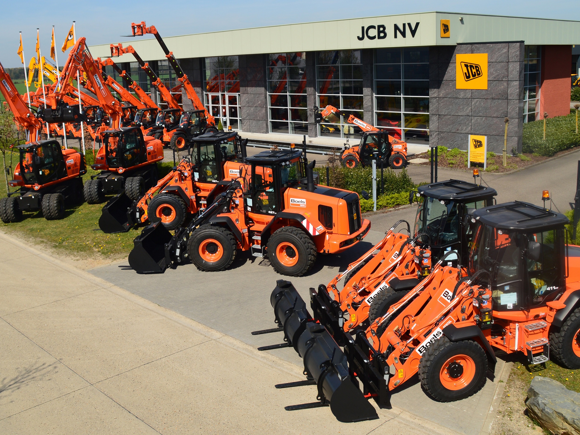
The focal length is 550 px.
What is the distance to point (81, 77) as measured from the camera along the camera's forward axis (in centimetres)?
3305

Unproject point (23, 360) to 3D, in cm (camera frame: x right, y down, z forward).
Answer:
(-436, 235, 904)

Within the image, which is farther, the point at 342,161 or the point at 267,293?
the point at 342,161

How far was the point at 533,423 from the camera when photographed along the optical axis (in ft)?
22.3

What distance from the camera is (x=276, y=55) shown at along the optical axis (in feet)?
110

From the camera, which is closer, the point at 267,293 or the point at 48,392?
the point at 48,392

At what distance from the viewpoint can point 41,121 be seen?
926 inches

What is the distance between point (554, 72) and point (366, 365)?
2999 cm

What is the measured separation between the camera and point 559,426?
251 inches

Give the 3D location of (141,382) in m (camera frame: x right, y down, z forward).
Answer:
(-2.21, 2.44, 8.19)

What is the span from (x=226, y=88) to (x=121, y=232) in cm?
2403

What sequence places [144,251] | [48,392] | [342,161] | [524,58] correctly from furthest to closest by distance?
[524,58] > [342,161] > [144,251] > [48,392]

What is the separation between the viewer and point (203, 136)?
53.2ft

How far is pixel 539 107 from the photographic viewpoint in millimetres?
30256

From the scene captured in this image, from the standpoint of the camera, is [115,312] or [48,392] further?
[115,312]

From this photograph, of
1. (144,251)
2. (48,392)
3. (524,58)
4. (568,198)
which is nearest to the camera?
(48,392)

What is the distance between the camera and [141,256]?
1277 centimetres

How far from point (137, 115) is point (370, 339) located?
28.7 m

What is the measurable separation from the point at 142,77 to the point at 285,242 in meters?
38.4

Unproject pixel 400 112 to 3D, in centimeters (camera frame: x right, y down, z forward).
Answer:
(575, -545, 2870)

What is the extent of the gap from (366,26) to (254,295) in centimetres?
2018

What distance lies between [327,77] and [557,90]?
1348 centimetres

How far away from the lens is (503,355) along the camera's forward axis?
27.6ft
